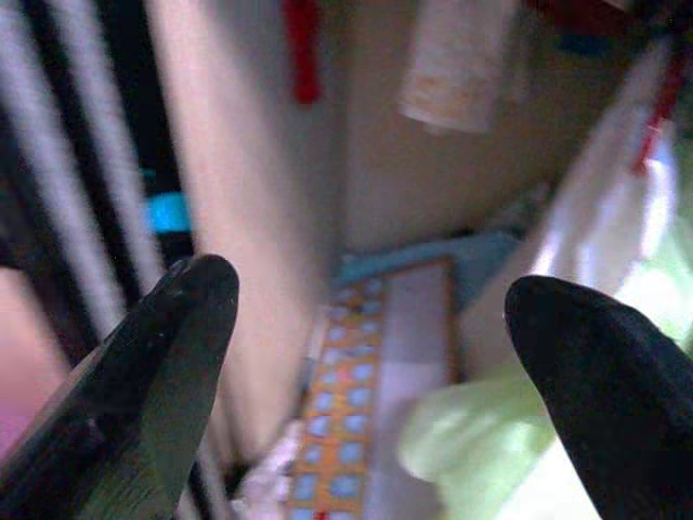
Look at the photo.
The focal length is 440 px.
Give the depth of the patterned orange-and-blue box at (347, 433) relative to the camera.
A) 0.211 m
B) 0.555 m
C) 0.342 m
B) 0.555 m
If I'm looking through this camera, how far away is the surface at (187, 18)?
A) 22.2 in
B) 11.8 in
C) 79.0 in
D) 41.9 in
B) 11.8 in
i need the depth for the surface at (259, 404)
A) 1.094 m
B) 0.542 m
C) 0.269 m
B) 0.542 m
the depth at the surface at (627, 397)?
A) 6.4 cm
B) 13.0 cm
A) 6.4 cm
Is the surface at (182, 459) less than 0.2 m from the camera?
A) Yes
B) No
A) Yes
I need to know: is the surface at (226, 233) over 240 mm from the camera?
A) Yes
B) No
A) Yes
